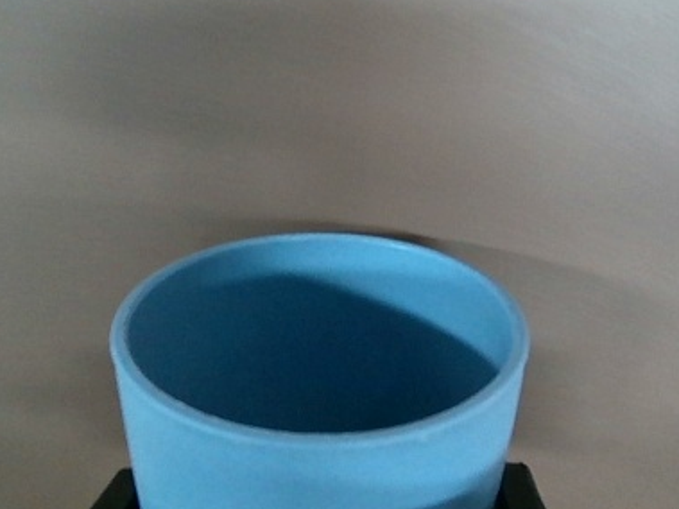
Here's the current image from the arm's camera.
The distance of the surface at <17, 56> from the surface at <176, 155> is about 4.5 centimeters.
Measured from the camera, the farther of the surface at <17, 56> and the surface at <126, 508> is the surface at <17, 56>.
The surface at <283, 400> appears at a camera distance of 17.3 centimeters.
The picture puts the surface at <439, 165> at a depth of 16.3 centimeters.
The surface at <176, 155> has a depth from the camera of 17.2 centimeters.
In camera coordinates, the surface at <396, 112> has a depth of 16.0 centimeters.
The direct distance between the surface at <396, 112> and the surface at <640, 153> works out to 5.7 centimeters.
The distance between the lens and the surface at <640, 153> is 15.6 centimeters.
